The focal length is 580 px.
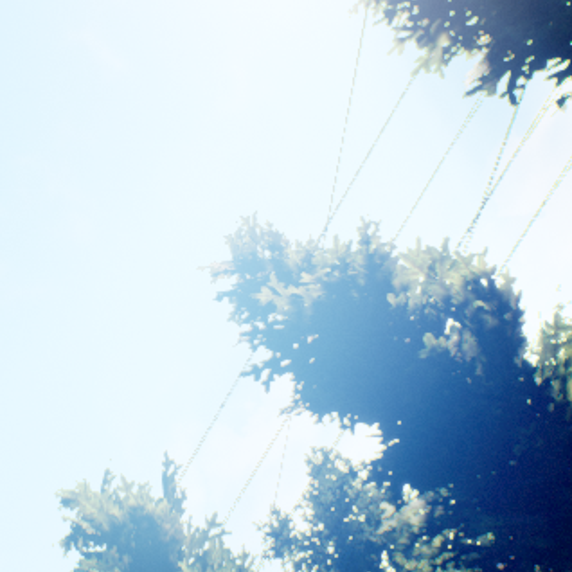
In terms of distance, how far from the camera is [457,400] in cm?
727

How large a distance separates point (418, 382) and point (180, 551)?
5072mm

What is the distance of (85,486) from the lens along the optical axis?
10.9 metres

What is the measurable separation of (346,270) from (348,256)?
211 mm

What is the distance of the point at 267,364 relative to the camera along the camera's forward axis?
8.85 m

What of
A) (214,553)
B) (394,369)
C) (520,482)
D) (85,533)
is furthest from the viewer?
(85,533)

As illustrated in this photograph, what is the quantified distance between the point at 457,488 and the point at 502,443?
2.97 feet

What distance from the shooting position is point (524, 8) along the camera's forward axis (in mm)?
8557

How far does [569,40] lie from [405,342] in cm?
433

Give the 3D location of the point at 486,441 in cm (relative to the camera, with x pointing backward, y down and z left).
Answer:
(-705, 173, -214)

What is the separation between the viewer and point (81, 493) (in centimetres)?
1020

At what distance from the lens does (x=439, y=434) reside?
6886mm

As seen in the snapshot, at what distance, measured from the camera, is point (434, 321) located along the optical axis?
25.8 ft

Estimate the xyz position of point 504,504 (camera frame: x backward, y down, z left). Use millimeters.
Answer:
(-7965, 2729, -2614)

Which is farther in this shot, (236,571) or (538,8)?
(236,571)

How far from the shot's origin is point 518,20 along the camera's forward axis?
857 cm

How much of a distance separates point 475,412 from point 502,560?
6.60 ft

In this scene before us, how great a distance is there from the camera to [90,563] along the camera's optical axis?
8774 millimetres

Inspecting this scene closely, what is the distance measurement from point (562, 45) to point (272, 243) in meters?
4.66

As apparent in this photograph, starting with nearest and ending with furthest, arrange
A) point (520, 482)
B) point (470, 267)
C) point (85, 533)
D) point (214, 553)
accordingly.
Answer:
1. point (520, 482)
2. point (470, 267)
3. point (214, 553)
4. point (85, 533)

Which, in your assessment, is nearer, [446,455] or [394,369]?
[446,455]

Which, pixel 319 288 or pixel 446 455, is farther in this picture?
pixel 319 288

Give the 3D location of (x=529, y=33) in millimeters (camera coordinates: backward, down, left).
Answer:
(-7841, -3154, -2922)
